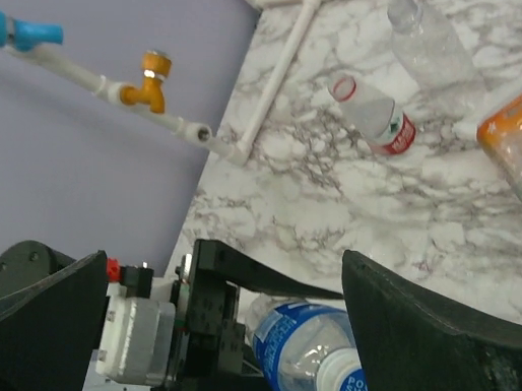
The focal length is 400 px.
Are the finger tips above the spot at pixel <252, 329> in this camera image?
yes
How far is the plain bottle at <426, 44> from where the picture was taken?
42.1 centimetres
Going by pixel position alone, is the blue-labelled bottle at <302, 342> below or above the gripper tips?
below
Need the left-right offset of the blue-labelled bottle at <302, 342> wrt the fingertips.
3.9 centimetres to the right
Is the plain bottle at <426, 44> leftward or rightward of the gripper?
right
